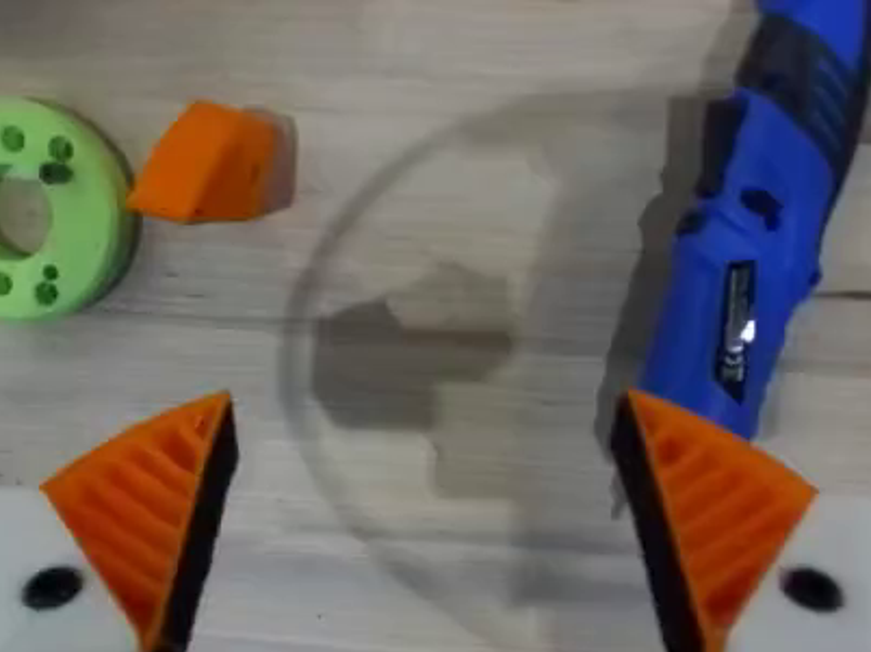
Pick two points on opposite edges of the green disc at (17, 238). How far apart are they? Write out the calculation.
Physical span ≈ 8.5 cm
Edges: (17, 100), (17, 317)
Apparent span = 317 − 100 = 217 px
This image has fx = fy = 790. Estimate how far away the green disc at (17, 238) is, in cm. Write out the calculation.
Depth = focal length × physical span ÷ apparent span = 790 × 8.5 ÷ 217 = 30.9 cm
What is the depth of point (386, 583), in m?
0.361
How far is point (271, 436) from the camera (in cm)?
34.9
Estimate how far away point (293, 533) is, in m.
0.358
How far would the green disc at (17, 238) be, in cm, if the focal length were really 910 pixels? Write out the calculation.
Depth = focal length × physical span ÷ apparent span = 910 × 8.5 ÷ 217 = 35.6 cm
